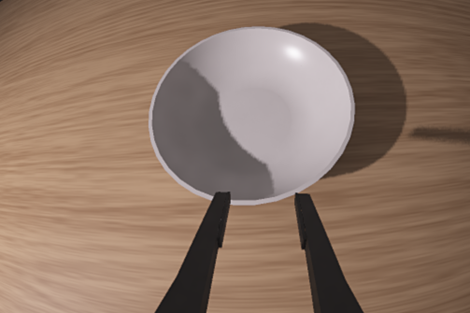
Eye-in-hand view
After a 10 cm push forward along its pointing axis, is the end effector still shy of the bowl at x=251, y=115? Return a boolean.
true
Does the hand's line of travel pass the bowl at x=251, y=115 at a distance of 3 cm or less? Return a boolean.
true
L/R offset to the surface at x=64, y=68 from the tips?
Something like 28.0 cm to the left.
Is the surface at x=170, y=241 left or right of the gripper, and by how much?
7.5 cm to the left to line up with the surface at x=170, y=241.
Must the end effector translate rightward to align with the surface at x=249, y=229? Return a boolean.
false
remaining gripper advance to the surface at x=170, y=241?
That'd be 4.6 cm.
